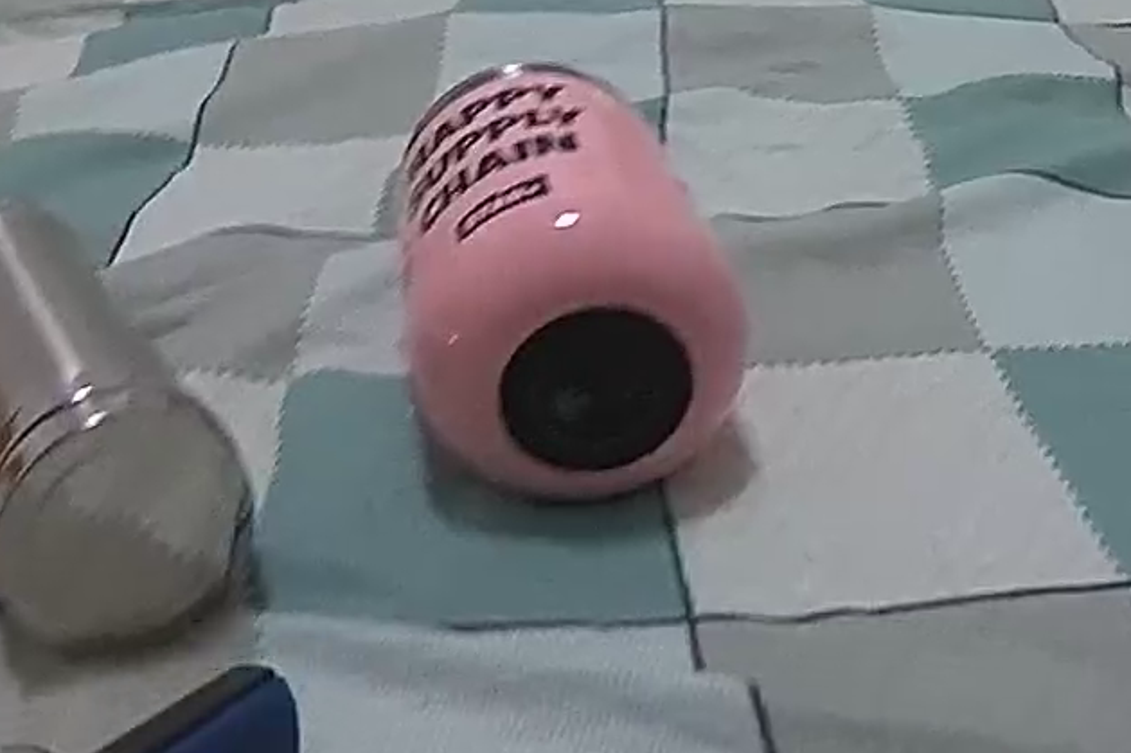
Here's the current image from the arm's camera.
To protect a centred gripper from the cloth at pixel (1110, 180), on which side should a bumper pad go, right or left?
right
If something struck the cloth at pixel (1110, 180) on its right as seen in the photo, would the cloth at pixel (1110, 180) move toward the middle or the edge of the frame?
the middle
